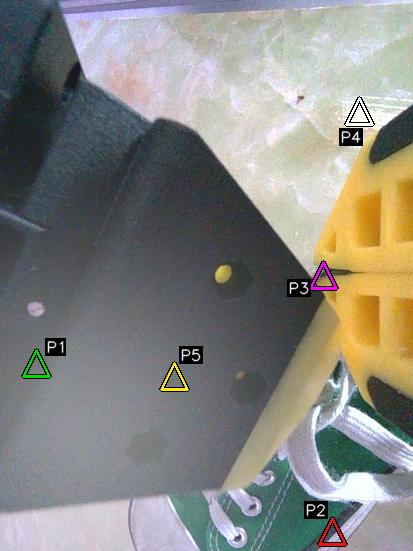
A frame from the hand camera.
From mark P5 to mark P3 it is 5.1 cm.
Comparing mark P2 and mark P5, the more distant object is mark P2.
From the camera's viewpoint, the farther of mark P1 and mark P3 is mark P3.
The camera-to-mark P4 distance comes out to 17.5 cm.
